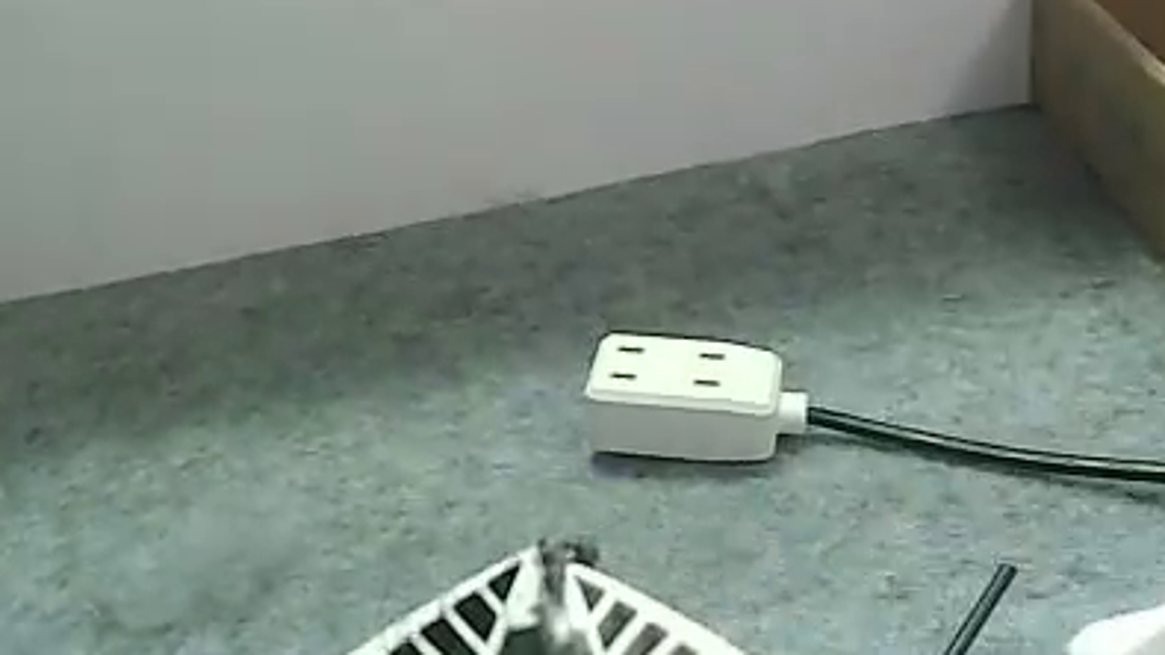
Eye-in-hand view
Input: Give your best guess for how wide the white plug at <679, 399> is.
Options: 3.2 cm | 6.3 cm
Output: 3.2 cm
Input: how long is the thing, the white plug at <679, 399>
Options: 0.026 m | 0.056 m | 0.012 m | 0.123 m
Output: 0.056 m
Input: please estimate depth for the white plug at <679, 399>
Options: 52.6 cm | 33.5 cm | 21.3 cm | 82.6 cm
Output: 33.5 cm
